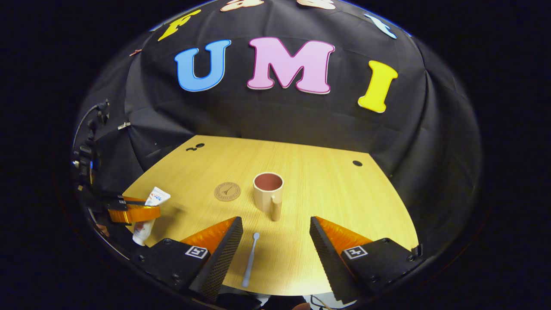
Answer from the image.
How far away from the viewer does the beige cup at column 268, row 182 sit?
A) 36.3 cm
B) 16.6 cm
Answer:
A
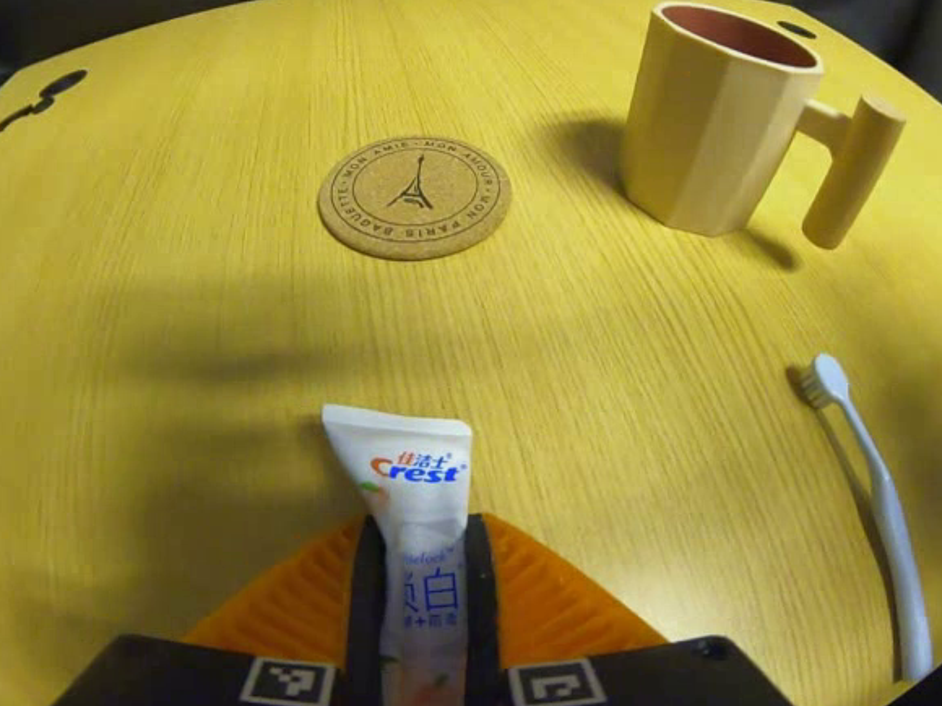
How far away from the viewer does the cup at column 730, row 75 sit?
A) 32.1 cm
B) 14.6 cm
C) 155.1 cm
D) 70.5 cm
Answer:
B
